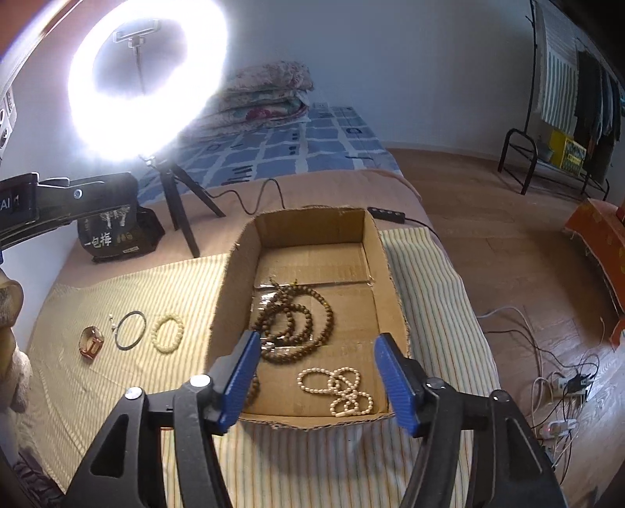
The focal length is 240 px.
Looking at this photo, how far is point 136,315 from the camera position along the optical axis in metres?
0.305

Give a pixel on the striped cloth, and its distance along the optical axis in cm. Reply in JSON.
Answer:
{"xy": [116, 281], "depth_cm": 35.9}

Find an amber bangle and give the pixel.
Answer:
(91,342)

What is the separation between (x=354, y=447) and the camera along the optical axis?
18.4 centimetres

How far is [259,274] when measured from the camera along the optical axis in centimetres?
32.8

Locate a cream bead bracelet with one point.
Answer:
[167,330]

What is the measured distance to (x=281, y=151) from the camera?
2.329 ft

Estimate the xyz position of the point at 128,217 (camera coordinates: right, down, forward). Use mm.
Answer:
(-362, -105, 357)

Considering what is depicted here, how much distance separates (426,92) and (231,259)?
1.669 m

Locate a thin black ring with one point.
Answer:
(131, 330)

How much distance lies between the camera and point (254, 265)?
330mm

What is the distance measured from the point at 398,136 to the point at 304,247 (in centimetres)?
150.5

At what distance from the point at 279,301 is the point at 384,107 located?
1551 mm

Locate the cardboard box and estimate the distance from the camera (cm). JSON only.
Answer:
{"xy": [230, 285], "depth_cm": 26.2}

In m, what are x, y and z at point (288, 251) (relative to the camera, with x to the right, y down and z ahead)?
(-0.038, -0.029, 0.353)

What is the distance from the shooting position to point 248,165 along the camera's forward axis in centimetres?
66.2

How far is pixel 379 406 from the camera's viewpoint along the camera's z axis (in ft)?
0.671

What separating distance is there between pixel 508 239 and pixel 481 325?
52.2 cm

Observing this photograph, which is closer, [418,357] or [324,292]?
[418,357]

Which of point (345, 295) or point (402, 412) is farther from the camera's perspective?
point (345, 295)

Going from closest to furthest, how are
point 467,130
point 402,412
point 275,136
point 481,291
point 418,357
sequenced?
point 402,412 → point 418,357 → point 481,291 → point 275,136 → point 467,130

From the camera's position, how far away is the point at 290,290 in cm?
30.0
